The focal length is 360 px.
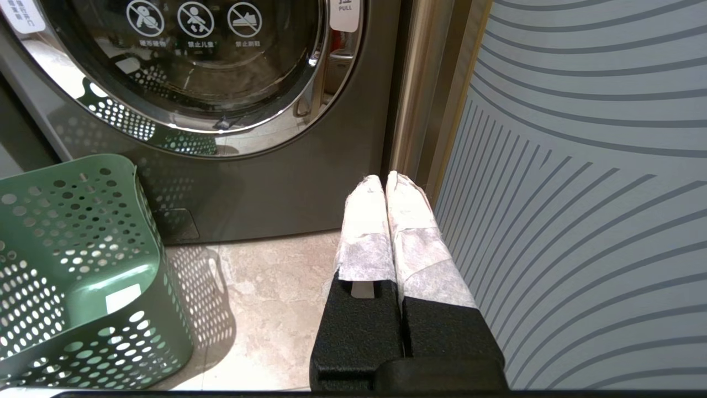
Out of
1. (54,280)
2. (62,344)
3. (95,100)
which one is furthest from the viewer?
(54,280)

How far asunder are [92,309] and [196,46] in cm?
60.5

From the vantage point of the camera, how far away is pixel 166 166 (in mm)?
714

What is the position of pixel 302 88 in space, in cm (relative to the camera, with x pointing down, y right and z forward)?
(-19.8, -9.5, 63.4)

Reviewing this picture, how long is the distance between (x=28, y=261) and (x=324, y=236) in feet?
1.977

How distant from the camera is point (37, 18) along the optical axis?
50.0cm

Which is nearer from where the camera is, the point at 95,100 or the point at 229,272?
the point at 95,100

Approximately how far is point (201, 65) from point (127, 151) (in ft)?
0.799

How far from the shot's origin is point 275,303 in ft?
2.619

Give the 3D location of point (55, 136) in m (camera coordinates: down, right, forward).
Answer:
(-0.116, -0.552, 0.651)

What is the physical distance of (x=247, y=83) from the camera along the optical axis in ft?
2.029

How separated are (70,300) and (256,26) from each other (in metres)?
0.698

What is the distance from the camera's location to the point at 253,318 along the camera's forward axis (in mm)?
771

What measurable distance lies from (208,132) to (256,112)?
0.315 ft

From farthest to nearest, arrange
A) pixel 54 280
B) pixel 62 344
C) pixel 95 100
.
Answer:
pixel 54 280
pixel 95 100
pixel 62 344

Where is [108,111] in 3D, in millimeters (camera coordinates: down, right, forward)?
(-152, -424, 608)

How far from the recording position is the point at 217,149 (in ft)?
2.250

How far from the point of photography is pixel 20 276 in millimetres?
652

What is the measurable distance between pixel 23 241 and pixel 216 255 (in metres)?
0.357

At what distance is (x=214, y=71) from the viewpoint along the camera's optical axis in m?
0.596

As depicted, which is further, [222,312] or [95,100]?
[222,312]

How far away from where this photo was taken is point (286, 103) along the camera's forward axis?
647 mm

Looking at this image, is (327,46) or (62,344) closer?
(62,344)
